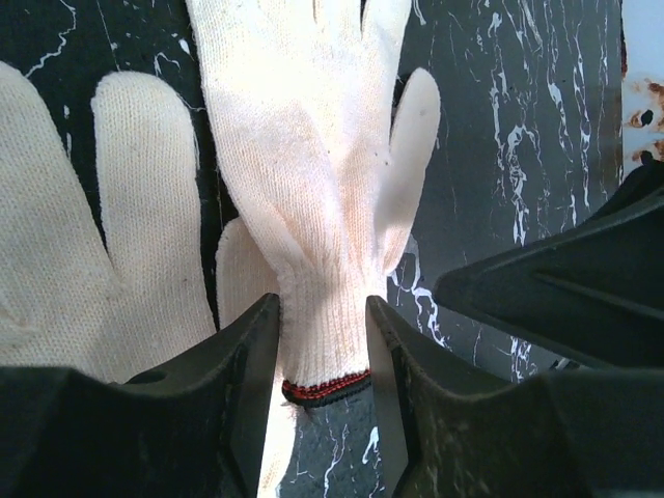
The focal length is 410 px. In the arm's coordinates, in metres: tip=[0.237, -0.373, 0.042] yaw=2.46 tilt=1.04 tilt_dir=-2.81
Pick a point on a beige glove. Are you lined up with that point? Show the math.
Beige glove: at (326, 186)
Spot straight below the gripper: (315, 302)
Error right in the image: about 0.010 m
Error up in the image: about 0.044 m
Image right, in the arm's axes = (cos(yaw), sin(yaw)) = (cos(2.46), sin(2.46)) = (-0.777, 0.630)
Image up, in the arm's axes = (-sin(yaw), cos(yaw)) = (-0.630, -0.777)
Move = error right * image right + error up * image up = 0.010 * (-0.777, 0.630) + 0.044 * (-0.630, -0.777) = (-0.035, -0.028) m
New position = tip + move = (0.237, -0.373) + (-0.035, -0.028) = (0.202, -0.401) m
Distance to move = sqrt((-0.035)^2 + (-0.028)^2) = 0.045 m
Lined up (within 0.02 m)? 0.045 >= 0.02, so no
